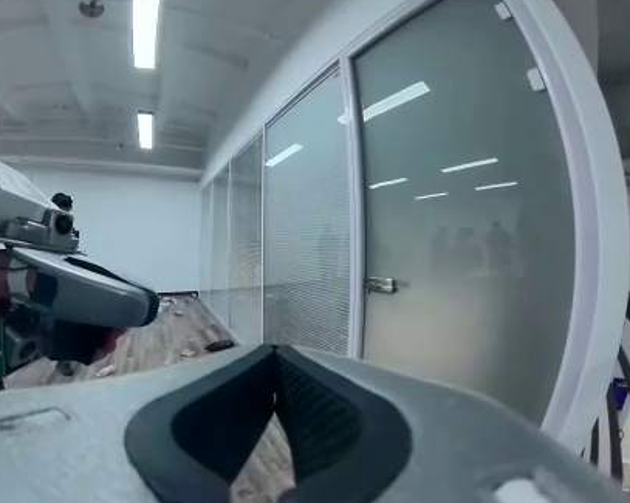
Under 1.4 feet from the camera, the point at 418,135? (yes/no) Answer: no
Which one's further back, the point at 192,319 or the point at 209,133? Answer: the point at 209,133
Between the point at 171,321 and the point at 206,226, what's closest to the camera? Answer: the point at 171,321
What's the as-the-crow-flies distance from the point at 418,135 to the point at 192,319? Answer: 11.9 feet
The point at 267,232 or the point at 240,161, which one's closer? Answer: the point at 267,232
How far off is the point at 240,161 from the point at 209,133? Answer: 7.1 feet
